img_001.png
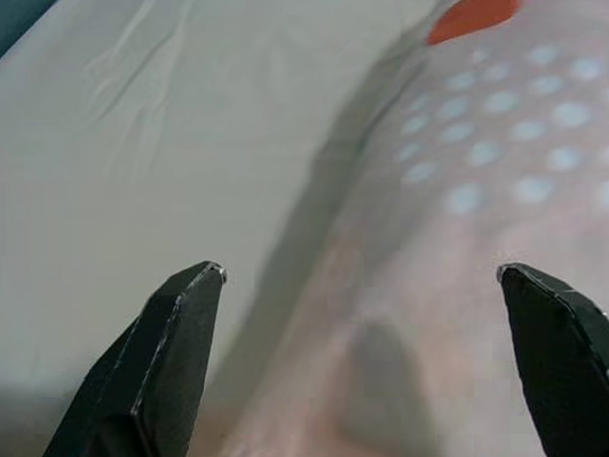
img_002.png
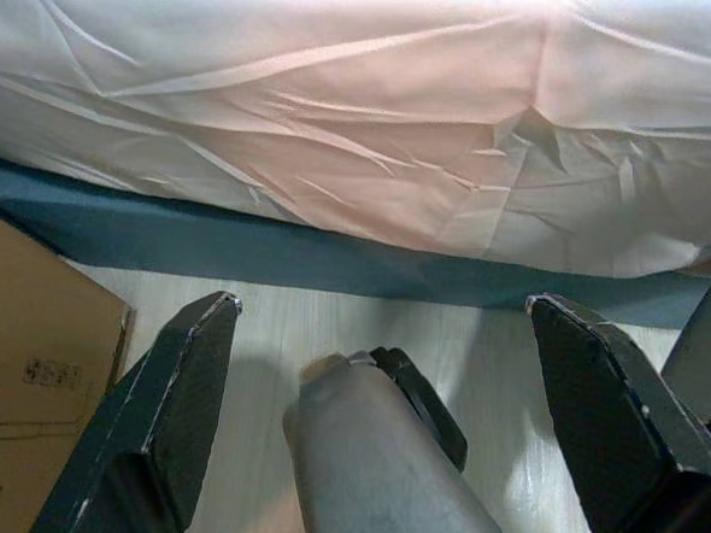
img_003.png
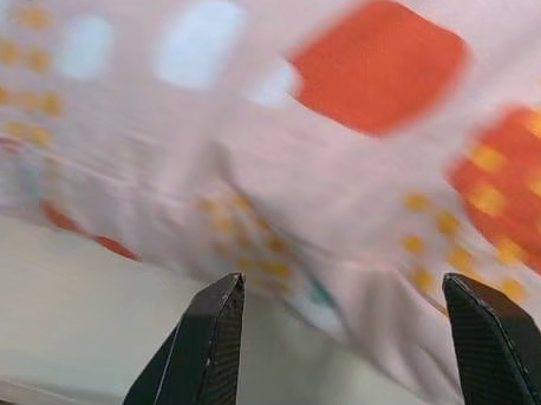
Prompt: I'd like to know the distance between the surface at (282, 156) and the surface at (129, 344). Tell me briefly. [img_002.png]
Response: About 37.1 cm, straight-line.

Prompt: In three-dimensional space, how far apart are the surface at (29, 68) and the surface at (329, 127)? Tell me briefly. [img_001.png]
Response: Just about 29.9 cm.

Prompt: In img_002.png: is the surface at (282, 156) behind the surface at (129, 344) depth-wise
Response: nope

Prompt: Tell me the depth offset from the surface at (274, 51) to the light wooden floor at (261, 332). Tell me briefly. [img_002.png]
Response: Something like 35.2 cm.

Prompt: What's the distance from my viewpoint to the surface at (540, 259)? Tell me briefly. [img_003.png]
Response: 12.3 cm.

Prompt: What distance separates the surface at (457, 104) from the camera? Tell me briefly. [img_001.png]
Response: Close to 21.9 cm.

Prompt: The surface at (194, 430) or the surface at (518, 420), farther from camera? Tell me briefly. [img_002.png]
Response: It would be the surface at (518, 420).

